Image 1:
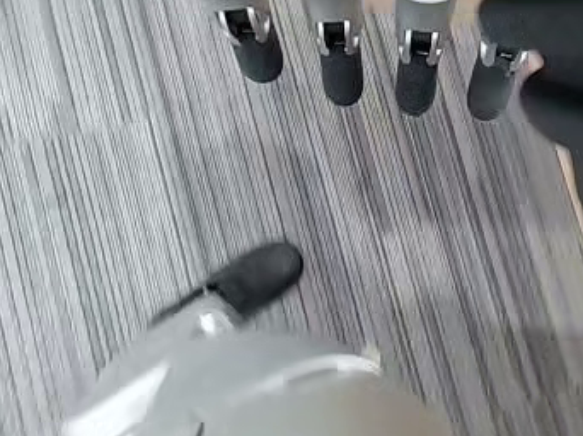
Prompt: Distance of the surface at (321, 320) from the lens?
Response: 636 millimeters.

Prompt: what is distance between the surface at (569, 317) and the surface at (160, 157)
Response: 561 millimeters.

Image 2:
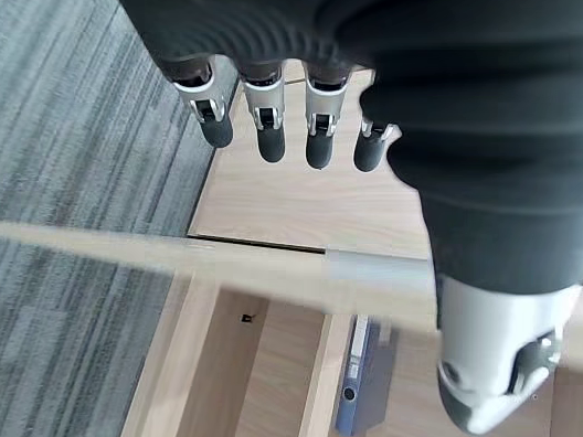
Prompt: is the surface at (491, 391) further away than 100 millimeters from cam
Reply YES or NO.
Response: NO.

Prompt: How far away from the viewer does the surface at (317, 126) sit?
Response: 167 millimeters.

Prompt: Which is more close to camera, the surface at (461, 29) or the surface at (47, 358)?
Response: The surface at (461, 29).

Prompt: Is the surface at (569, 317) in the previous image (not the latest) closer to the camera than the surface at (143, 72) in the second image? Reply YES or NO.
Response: YES.

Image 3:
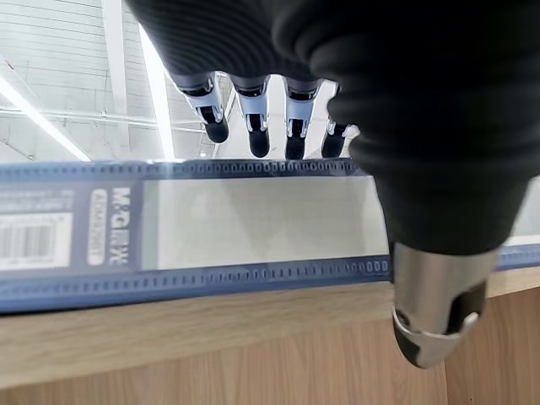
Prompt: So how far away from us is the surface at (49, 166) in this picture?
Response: 109 millimeters.

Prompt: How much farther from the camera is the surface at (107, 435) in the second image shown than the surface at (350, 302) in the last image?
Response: 622 millimeters.

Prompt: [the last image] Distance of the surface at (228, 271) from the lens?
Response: 105 millimeters.

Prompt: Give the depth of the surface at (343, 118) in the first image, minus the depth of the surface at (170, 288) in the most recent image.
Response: 586 millimeters.

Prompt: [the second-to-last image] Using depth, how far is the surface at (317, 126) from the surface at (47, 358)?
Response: 723 millimeters.

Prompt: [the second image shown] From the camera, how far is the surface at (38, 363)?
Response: 617 millimeters.

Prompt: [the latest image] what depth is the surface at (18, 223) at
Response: 98 millimeters.

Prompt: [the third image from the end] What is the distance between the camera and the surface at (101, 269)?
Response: 628 millimeters.

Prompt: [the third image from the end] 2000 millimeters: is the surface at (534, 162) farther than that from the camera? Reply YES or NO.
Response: NO.

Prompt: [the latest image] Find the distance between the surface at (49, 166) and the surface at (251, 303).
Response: 99 millimeters.

